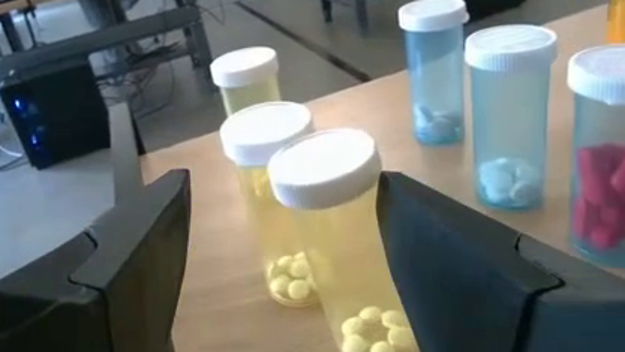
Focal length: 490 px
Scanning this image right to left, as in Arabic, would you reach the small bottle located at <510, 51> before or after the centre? before
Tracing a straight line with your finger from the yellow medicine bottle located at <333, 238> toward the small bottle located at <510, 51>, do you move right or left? right
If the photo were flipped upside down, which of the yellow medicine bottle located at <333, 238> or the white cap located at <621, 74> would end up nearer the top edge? the yellow medicine bottle
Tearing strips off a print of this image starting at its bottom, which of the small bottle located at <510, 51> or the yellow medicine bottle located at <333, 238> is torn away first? the yellow medicine bottle
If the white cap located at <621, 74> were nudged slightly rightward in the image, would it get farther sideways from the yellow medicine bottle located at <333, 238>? yes
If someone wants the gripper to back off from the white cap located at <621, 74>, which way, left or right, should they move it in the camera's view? left
